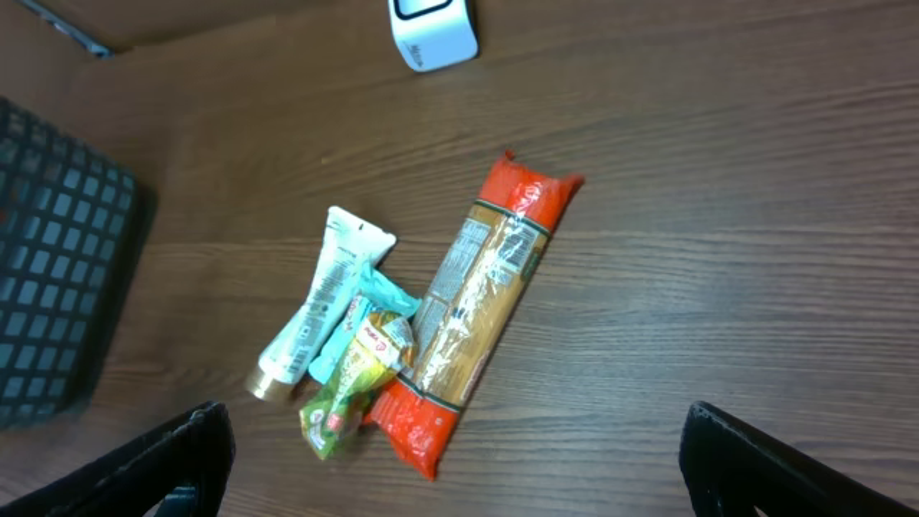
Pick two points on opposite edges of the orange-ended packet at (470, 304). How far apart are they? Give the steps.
Actual size ~ 28.6 cm
Edges: (396, 452), (536, 174)
Size in pixels = sqrt((536 - 396)**2 + (452 - 174)**2) = 311 px
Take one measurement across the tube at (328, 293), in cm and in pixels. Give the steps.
Actual size ~ 20.3 cm
Edges: (275, 399), (364, 222)
Size in pixels = sqrt((364 - 275)**2 + (399 - 222)**2) = 198 px
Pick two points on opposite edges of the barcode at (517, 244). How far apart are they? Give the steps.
Actual size ~ 3.9 cm
Edges: (507, 266), (526, 228)
Size in pixels = sqrt((526 - 507)**2 + (266 - 228)**2) = 42 px
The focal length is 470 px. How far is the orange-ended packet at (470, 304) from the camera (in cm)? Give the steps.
Depth = focal length * actual size / size in pixels = 470 * 28.6 / 311 = 43.2 cm
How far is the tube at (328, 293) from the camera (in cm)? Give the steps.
Depth = focal length * actual size / size in pixels = 470 * 20.3 / 198 = 48.2 cm
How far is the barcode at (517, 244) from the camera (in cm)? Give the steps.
Depth = focal length * actual size / size in pixels = 470 * 3.9 / 42 = 43.6 cm
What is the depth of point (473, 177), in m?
0.502
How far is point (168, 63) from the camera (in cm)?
79.2
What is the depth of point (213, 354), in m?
0.565
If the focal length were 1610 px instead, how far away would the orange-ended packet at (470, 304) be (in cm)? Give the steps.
Depth = focal length * actual size / size in pixels = 1610 * 28.6 / 311 = 148.1 cm
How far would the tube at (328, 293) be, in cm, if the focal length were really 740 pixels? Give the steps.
Depth = focal length * actual size / size in pixels = 740 * 20.3 / 198 = 75.9 cm
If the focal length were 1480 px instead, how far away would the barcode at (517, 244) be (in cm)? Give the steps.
Depth = focal length * actual size / size in pixels = 1480 * 3.9 / 42 = 137.4 cm
